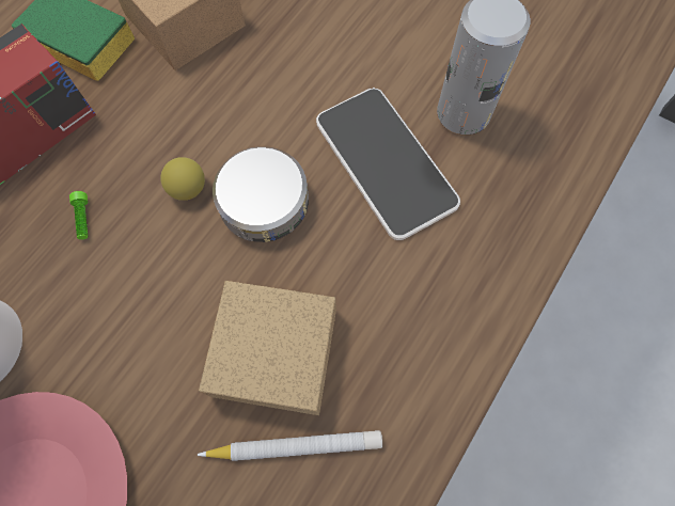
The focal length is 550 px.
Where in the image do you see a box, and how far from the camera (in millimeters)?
(2, 106), 475 millimeters

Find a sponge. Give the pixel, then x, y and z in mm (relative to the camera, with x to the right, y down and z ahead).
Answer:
(77, 31), at (-267, -228, 560)

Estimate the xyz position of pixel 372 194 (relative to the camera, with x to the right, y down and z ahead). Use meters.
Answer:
(0.032, -0.054, 0.516)

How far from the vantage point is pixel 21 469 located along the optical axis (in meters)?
0.441

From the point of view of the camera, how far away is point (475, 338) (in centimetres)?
47.7

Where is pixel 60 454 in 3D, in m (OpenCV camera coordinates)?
(-0.222, 0.162, 0.444)

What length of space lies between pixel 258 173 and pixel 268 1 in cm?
23.8

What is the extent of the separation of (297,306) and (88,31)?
14.56 inches

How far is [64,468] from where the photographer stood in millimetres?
441

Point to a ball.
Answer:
[183,178]

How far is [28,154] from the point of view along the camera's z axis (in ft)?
1.748

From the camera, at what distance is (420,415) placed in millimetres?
455

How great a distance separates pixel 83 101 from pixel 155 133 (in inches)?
2.89

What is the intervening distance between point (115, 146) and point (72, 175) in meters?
0.050

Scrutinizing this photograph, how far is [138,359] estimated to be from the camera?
0.474 m

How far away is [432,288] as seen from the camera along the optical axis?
1.616 ft

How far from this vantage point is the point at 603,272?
1.299 metres

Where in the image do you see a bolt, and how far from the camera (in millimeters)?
(79, 212), 510 millimeters
